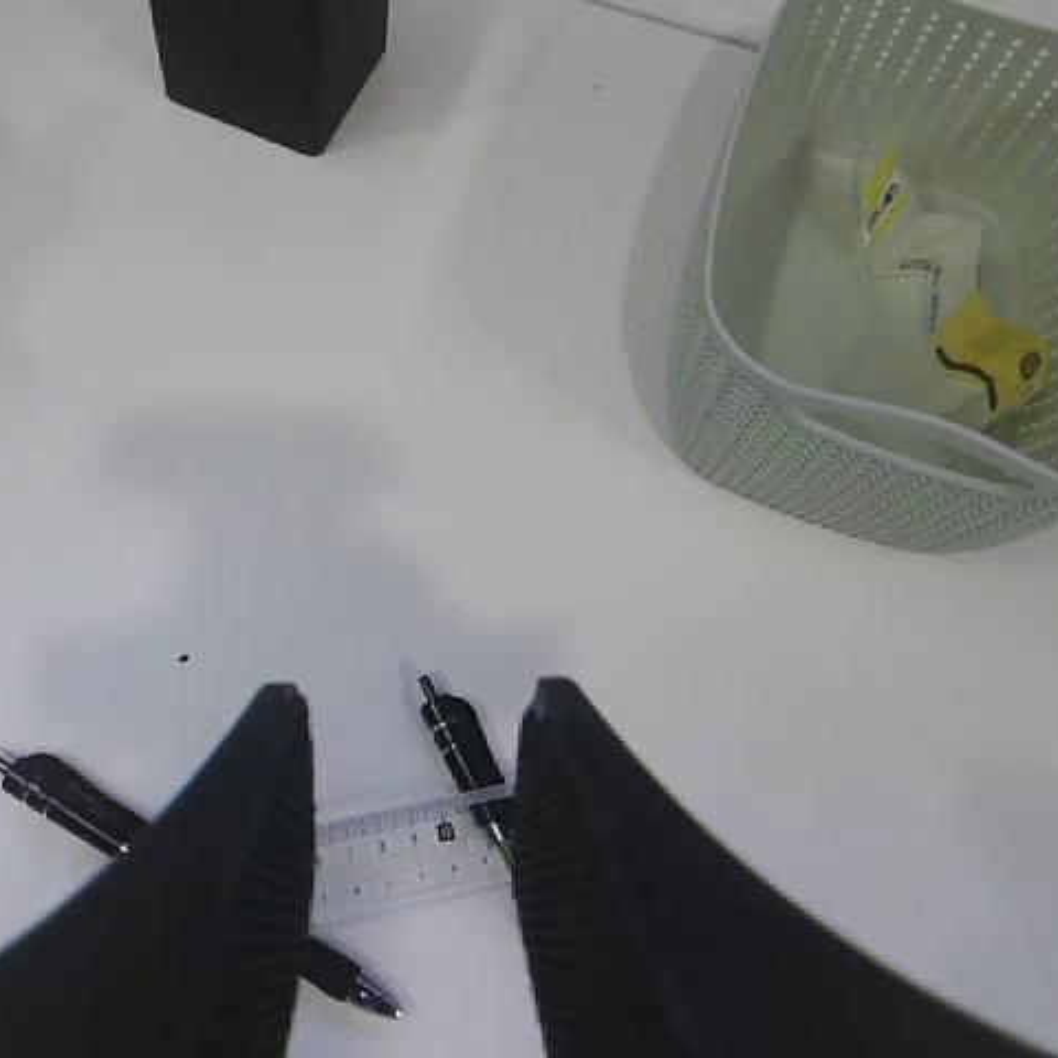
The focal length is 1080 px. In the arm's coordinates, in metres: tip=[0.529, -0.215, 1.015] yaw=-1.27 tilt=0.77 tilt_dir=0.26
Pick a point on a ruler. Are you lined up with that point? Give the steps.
Ruler: pixel (404, 858)
Spot straight below the gripper: (363, 818)
Offset right in the image ≈ 0.012 m
Offset up in the image ≈ -0.011 m
Image right, in the arm's axes = (cos(yaw), sin(yaw)) = (cos(-1.27), sin(-1.27)) = (0.296, -0.955)
Image up, in the arm's axes = (-sin(yaw), cos(yaw)) = (0.955, 0.296)
Move = offset right * image right + offset up * image up = 0.012 * (0.296, -0.955) + (-0.011) * (0.955, 0.296) = (-0.007, -0.015) m
New position = tip + move = (0.529, -0.215) + (-0.007, -0.015) = (0.522, -0.230) m
Distance to move = sqrt((-0.007)^2 + (-0.015)^2) = 0.017 m
Lined up (within 0.02 m)? 0.017 < 0.02, so yes
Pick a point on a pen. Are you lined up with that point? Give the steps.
Pen: pixel (47, 783)
Spot straight below the gripper: (363, 818)
Offset right in the image ≈ -0.097 m
Offset up in the image ≈ 0.012 m
Image right, in the arm's axes = (cos(yaw), sin(yaw)) = (cos(-1.27), sin(-1.27)) = (0.296, -0.955)
Image up, in the arm's axes = (-sin(yaw), cos(yaw)) = (0.955, 0.296)
Move = offset right * image right + offset up * image up = -0.097 * (0.296, -0.955) + 0.012 * (0.955, 0.296) = (-0.017, 0.096) m
New position = tip + move = (0.529, -0.215) + (-0.017, 0.096) = (0.512, -0.119) m
Distance to move = sqrt((-0.017)^2 + 0.096^2) = 0.097 m
Lined up (within 0.02 m)? 0.097 >= 0.02, so no
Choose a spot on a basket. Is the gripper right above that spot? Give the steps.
Basket: pixel (1001, 111)
Spot straight below the gripper: (363, 818)
Offset right in the image ≈ 0.257 m
Offset up in the image ≈ 0.274 m
Image right, in the arm's axes = (cos(yaw), sin(yaw)) = (cos(-1.27), sin(-1.27)) = (0.296, -0.955)
Image up, in the arm's axes = (-sin(yaw), cos(yaw)) = (0.955, 0.296)
Move = offset right * image right + offset up * image up = 0.257 * (0.296, -0.955) + 0.274 * (0.955, 0.296) = (0.338, -0.164) m
New position = tip + move = (0.529, -0.215) + (0.338, -0.164) = (0.867, -0.379) m
Distance to move = sqrt(0.338^2 + (-0.164)^2) = 0.376 m
Lined up (within 0.02 m)? 0.376 >= 0.02, so no
